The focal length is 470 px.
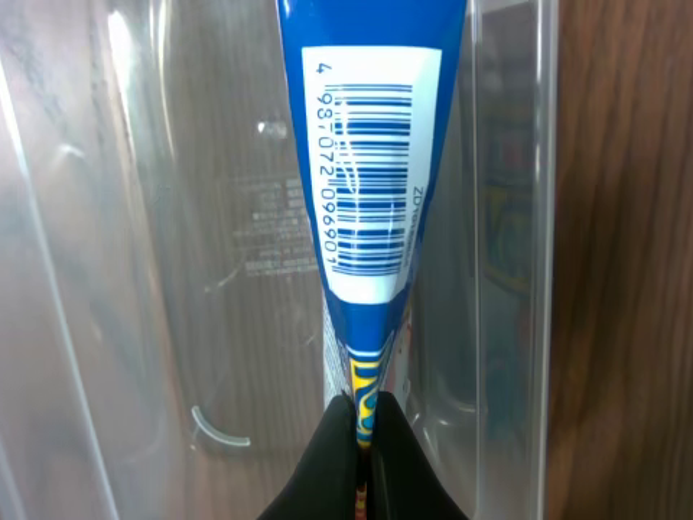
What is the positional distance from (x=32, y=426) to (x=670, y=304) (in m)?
0.31

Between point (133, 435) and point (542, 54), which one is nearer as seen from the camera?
point (542, 54)

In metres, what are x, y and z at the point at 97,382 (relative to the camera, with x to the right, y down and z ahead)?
(-0.110, 0.054, 0.209)

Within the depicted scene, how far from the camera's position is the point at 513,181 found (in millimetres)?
202

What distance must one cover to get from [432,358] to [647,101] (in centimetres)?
15.2

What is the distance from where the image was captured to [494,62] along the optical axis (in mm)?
190

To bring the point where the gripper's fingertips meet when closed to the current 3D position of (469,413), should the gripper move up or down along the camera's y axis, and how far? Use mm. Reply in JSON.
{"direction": "down", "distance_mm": 42}

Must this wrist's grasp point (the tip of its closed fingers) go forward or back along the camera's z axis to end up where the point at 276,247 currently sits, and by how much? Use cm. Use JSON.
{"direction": "forward", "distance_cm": 10.7}

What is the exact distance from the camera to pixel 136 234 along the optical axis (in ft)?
0.64

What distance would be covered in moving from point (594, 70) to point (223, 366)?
0.21m

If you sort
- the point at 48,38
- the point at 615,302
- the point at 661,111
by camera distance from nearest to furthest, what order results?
the point at 48,38
the point at 661,111
the point at 615,302

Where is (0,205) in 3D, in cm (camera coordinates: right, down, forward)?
(-13.6, -2.1, 18.7)

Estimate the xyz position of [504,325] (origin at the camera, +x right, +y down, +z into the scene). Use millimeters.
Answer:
(75, 31, 219)

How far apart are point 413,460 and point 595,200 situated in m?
0.19

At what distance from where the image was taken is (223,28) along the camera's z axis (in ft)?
0.59

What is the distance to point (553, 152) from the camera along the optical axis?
0.20 m

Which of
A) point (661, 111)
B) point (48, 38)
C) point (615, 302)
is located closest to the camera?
point (48, 38)

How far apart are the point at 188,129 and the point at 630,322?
22.6 centimetres

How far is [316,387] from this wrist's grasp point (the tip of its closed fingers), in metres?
0.13

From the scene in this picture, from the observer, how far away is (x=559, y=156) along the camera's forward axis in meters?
0.21

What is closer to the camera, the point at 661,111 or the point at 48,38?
the point at 48,38

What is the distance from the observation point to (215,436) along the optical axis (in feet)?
0.73

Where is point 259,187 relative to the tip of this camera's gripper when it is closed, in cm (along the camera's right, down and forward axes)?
(-3.9, -6.5, 10.1)

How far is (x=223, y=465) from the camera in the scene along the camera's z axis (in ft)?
0.74

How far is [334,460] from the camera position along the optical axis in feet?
0.22

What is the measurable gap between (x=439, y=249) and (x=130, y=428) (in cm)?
16.2
